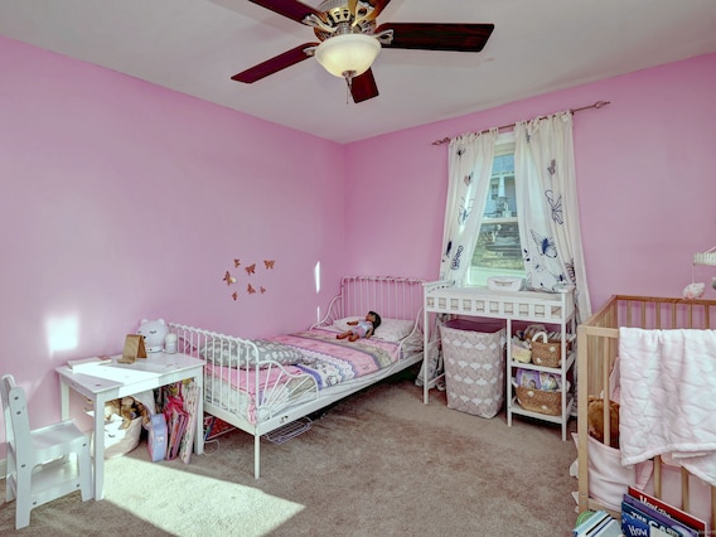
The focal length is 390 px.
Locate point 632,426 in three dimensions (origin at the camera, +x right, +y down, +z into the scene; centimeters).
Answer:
(110, 63, 159)

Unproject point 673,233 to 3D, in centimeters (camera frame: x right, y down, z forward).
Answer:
(217, -24, 272)

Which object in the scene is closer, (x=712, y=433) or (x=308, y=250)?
(x=712, y=433)

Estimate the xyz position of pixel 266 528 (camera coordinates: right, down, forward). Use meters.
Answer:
(-0.43, 1.22, 1.83)

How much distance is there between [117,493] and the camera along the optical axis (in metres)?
2.10

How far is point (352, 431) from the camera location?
283cm

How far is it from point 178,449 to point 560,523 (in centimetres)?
220

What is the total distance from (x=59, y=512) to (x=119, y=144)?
2.22 m

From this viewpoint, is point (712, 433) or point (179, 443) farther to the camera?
point (179, 443)

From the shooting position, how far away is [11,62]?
7.41 ft

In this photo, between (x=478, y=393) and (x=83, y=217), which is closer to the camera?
(x=83, y=217)

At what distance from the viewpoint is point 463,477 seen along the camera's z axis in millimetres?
2253

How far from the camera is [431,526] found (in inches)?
72.9

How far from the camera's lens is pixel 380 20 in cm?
217

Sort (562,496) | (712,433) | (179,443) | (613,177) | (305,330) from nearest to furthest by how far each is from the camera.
(712,433)
(562,496)
(179,443)
(613,177)
(305,330)

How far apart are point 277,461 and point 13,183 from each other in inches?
89.8

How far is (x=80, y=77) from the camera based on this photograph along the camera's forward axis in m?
2.51

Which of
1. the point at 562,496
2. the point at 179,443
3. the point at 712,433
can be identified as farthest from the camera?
the point at 179,443

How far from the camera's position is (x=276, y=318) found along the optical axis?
3.80 metres

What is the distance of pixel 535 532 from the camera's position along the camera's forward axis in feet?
5.91

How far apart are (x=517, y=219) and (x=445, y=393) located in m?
1.66

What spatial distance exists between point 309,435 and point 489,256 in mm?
2207

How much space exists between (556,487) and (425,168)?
2831 mm
